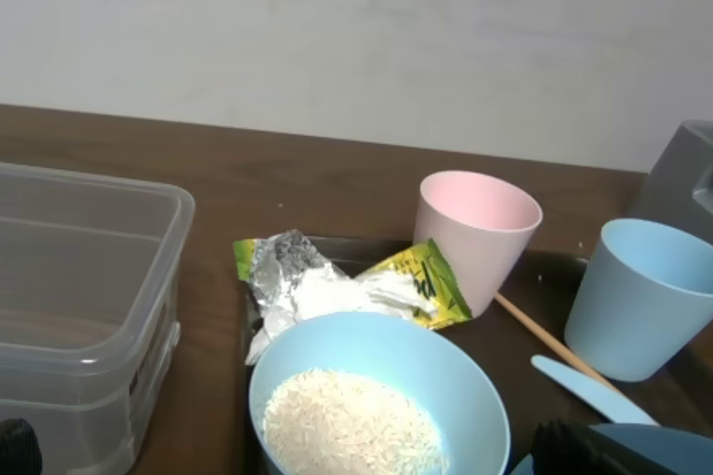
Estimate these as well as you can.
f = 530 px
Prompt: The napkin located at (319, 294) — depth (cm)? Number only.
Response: 32

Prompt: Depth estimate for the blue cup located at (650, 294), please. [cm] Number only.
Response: 28

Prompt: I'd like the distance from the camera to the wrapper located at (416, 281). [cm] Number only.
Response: 34

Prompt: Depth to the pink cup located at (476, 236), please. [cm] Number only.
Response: 31

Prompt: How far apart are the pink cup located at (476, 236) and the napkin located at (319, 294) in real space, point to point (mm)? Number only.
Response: 100

